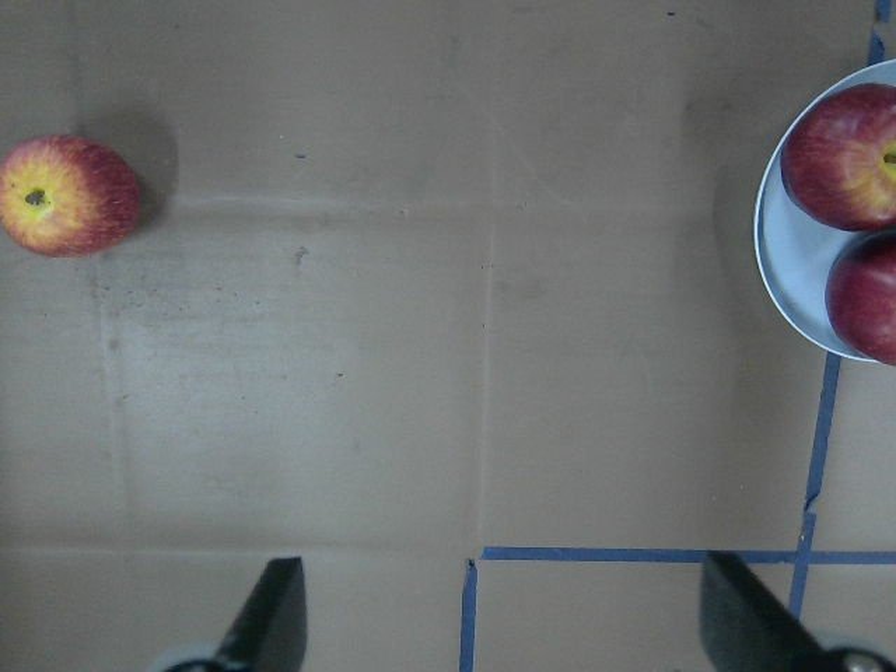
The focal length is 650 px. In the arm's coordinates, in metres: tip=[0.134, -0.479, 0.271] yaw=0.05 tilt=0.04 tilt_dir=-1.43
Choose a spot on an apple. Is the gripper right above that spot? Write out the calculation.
Apple: pixel (70, 195)
Going straight down, the gripper lands at: (468, 362)
Error right in the picture ~ -0.214 m
Error up in the picture ~ 0.109 m
Picture right, in the arm's axes = (cos(yaw), sin(yaw)) = (cos(0.05), sin(0.05)) = (0.999, 0.050)
Picture up, in the arm's axes = (-sin(yaw), cos(yaw)) = (-0.050, 0.999)
Move = error right * picture right + error up * picture up = -0.214 * (0.999, 0.050) + 0.109 * (-0.050, 0.999) = (-0.219, 0.098) m
Goal = tip + move = (0.134, -0.479) + (-0.219, 0.098) = (-0.085, -0.381) m
Length of the move = sqrt((-0.219)**2 + 0.098**2) = 0.240 m
Lined up (within 0.02 m)? 0.240 >= 0.02, so no
